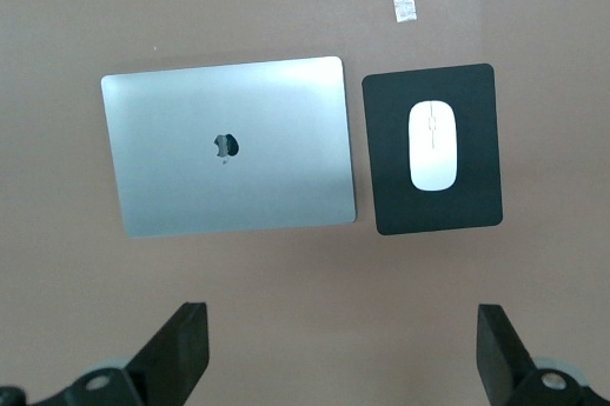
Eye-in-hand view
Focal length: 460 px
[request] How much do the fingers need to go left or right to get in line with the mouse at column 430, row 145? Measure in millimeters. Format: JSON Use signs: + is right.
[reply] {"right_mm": 82}
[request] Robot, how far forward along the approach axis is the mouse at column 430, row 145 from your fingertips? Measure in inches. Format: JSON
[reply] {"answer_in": 16.2}
